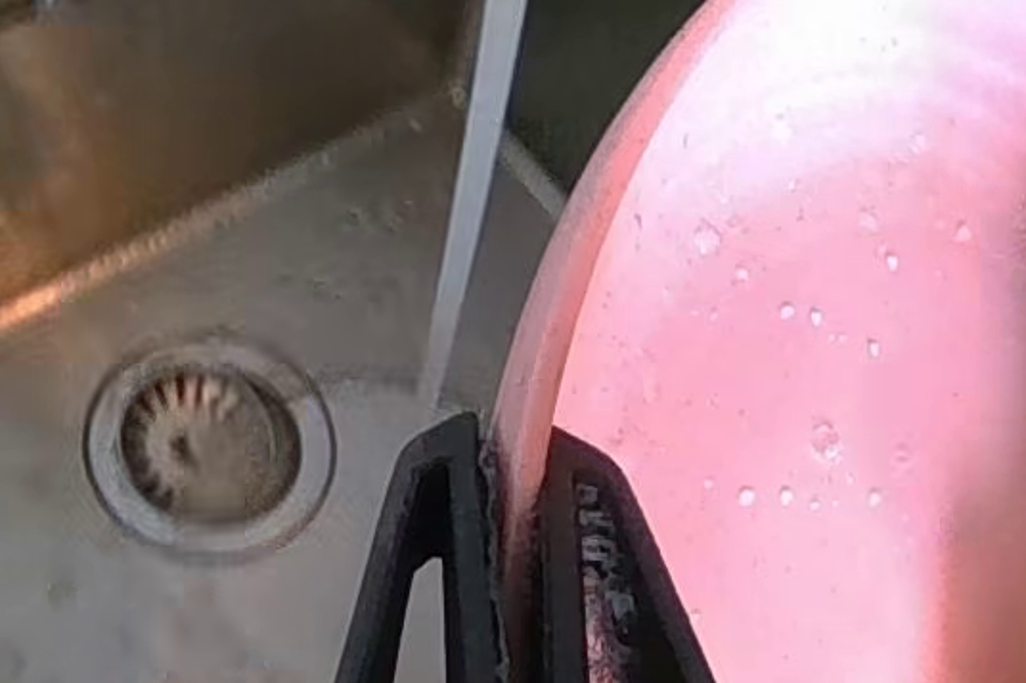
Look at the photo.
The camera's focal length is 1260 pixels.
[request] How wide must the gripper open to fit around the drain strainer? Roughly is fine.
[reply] My estimate is 12cm.
